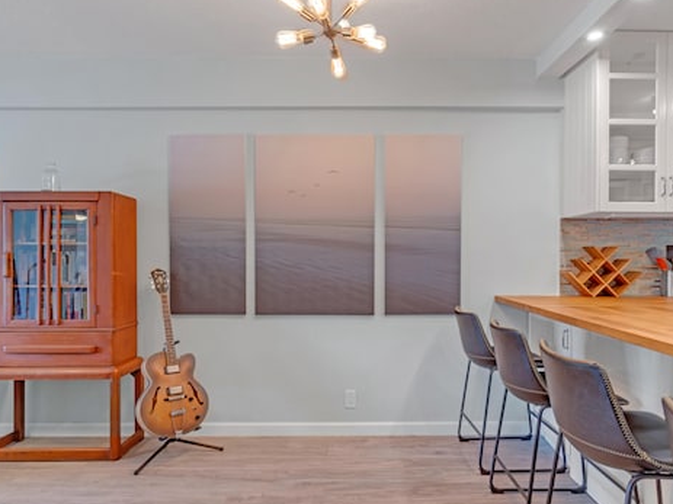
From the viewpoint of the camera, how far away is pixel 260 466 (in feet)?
9.42

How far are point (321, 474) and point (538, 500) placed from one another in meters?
1.09

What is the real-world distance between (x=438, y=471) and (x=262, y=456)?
101 cm

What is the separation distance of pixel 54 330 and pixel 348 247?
1.77 m

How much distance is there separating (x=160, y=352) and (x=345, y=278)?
1234mm

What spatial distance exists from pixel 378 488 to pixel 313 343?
3.56 ft

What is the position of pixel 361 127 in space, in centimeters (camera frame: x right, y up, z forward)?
(16, 80, 341)

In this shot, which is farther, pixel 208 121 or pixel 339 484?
pixel 208 121

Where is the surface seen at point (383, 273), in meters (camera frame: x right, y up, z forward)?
(0.30, -0.14, 3.39)

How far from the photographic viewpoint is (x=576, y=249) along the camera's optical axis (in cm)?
339

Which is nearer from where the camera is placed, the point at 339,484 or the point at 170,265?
the point at 339,484

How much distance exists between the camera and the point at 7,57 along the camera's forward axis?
3.41 meters

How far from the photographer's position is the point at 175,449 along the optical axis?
10.3ft

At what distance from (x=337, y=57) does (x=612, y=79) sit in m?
1.75

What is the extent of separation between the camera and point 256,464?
2913 mm

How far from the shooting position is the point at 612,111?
2954mm

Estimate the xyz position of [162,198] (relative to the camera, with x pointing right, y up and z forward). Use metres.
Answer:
(-1.12, 0.34, 3.43)

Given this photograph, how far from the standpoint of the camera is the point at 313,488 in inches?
102

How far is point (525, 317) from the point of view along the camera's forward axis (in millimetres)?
3333

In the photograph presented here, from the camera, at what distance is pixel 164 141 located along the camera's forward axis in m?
3.45
